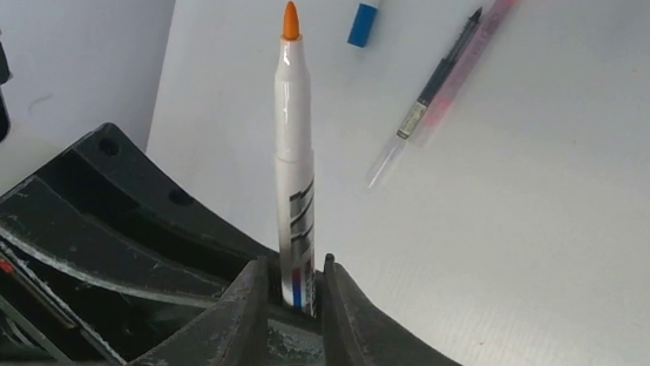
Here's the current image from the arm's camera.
- how far till the fingertips are even with the pen at [293, 136]
Answer in cm.
- 0.9 cm.
